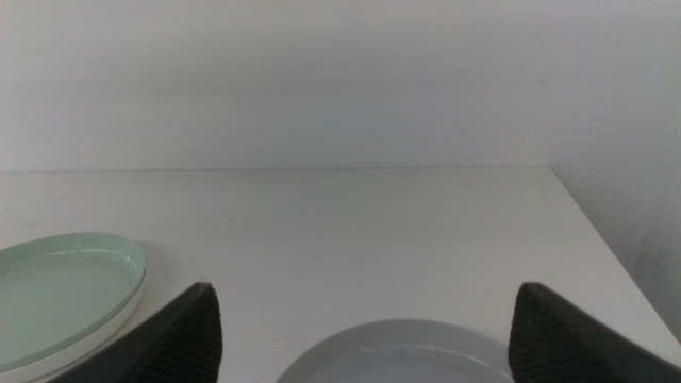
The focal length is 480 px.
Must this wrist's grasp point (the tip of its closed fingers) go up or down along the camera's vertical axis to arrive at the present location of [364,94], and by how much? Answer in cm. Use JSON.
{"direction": "up", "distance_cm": 15.9}

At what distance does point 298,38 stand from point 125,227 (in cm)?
29.9

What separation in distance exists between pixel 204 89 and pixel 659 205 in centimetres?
61.6

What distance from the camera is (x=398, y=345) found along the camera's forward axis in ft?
1.156

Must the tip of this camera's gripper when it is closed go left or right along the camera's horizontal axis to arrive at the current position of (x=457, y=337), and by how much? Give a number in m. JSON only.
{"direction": "right", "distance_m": 0.083}

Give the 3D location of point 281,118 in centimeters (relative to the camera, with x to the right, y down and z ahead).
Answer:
(-6.9, -10.0, 63.5)

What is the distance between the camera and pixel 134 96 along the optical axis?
0.632 m

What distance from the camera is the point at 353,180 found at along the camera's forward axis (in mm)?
627

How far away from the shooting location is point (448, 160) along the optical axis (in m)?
0.646

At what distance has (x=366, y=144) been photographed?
2.110 feet

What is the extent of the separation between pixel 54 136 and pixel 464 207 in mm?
553

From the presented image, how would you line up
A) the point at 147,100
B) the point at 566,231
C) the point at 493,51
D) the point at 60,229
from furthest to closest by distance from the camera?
1. the point at 147,100
2. the point at 493,51
3. the point at 60,229
4. the point at 566,231

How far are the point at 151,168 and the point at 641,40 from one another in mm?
644

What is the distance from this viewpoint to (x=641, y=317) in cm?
36.9

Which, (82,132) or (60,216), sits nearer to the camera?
(60,216)

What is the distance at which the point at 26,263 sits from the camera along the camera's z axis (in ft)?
1.525

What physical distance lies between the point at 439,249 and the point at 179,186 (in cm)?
34.9

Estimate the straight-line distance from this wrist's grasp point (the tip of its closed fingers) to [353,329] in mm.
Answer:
249

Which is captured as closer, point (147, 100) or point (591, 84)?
point (591, 84)

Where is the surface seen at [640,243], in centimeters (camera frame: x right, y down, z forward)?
(43.3, 7.0, 68.3)

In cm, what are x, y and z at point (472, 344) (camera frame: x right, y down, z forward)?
(10.0, 10.8, 34.7)

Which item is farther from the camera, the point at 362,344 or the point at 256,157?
the point at 256,157

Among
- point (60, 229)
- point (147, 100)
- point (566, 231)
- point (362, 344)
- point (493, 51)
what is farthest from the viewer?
point (147, 100)

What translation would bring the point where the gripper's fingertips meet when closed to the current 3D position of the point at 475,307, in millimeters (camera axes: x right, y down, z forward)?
(107, 60, 269)

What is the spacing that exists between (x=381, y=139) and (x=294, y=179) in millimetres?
127

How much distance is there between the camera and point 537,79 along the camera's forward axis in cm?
59.2

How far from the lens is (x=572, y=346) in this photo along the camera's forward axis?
0.298 feet
